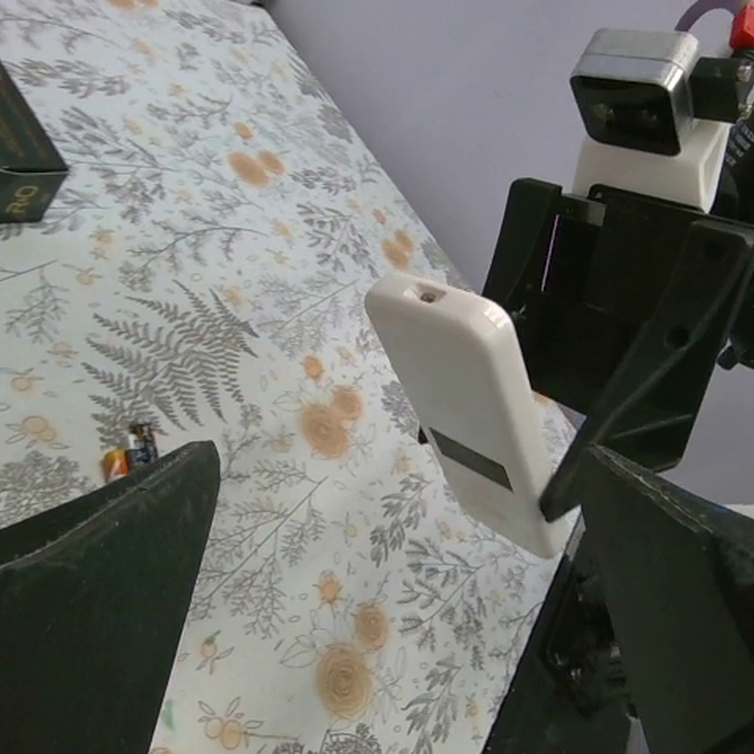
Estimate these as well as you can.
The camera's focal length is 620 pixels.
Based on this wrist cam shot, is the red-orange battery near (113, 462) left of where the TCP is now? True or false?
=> true
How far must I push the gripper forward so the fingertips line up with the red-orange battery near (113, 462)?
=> 0.09 m
